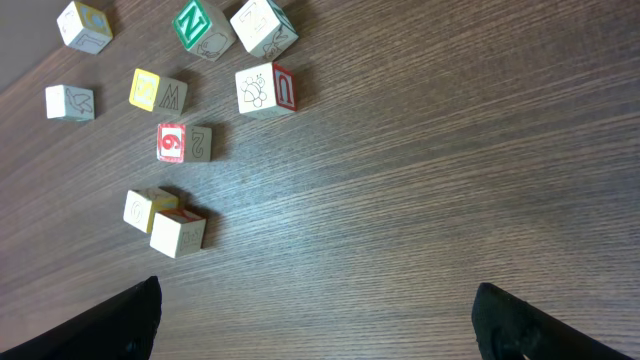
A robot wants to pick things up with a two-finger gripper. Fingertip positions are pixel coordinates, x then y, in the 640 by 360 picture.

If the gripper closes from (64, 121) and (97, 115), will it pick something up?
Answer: Yes

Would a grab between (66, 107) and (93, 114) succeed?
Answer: Yes

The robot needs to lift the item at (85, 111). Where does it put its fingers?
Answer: [[76, 82], [76, 131]]

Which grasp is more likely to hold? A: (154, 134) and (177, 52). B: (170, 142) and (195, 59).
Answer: A

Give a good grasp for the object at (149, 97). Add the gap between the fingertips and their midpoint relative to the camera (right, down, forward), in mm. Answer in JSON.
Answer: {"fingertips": [[140, 118], [195, 67]], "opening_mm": 78, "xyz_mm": [-133, -75, 285]}

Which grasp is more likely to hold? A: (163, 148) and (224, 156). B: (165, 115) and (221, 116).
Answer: A

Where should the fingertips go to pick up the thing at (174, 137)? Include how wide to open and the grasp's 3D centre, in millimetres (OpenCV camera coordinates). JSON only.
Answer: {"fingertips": [[174, 175], [216, 113]], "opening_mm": 70, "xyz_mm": [-104, -28, 275]}

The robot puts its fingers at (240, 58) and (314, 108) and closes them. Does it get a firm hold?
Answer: No

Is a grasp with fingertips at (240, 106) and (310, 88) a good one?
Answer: Yes

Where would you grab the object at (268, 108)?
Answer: [[232, 109], [320, 78]]

